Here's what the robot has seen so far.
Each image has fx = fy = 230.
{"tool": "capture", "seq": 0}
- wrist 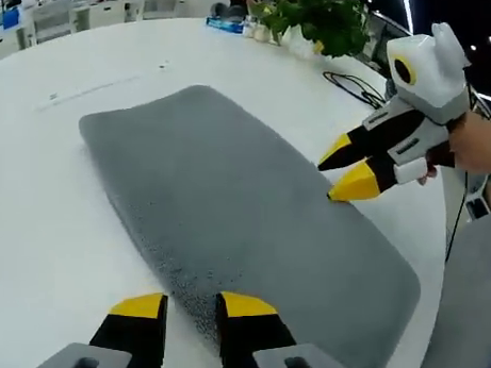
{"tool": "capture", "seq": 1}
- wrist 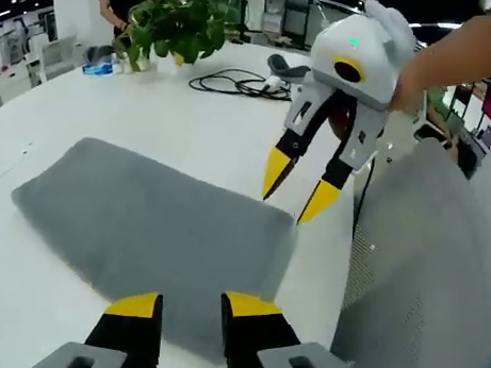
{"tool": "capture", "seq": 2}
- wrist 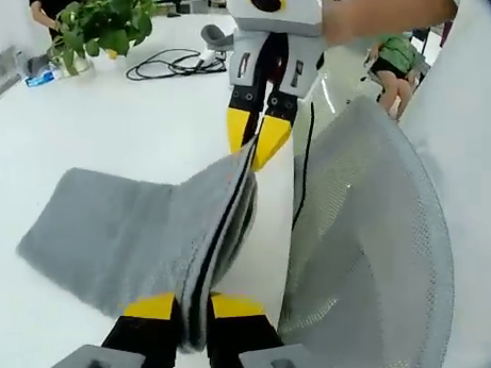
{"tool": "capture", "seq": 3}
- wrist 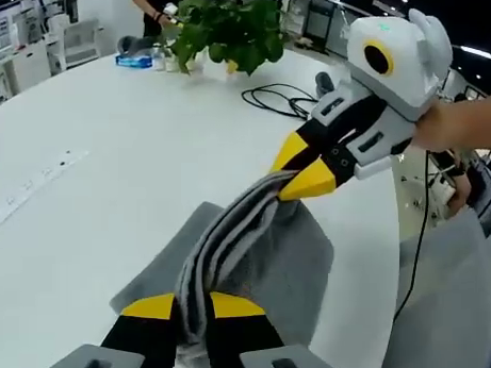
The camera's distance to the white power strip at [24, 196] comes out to 0.23 meters.
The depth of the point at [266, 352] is 0.06 meters.
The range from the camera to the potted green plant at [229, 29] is 0.50 meters.
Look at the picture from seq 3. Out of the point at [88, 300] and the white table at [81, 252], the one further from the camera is the white table at [81, 252].
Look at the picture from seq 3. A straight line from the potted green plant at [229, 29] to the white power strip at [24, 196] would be 0.60 meters long.
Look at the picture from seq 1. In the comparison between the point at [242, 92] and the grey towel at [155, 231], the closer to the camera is the grey towel at [155, 231].
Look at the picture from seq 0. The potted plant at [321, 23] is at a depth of 0.53 meters.
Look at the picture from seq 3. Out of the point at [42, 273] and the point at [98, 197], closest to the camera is the point at [42, 273].
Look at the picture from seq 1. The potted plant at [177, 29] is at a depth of 0.53 meters.
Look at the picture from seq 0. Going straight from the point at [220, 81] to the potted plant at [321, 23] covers 0.45 meters.
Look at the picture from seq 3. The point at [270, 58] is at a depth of 0.55 meters.
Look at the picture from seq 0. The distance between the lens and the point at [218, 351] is 0.11 meters.
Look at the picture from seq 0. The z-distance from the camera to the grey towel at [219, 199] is 0.17 meters.
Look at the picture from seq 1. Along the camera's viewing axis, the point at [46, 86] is 0.59 meters out.
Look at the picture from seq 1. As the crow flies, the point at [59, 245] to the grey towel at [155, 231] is 0.12 meters.
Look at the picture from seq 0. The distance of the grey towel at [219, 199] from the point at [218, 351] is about 0.11 meters.
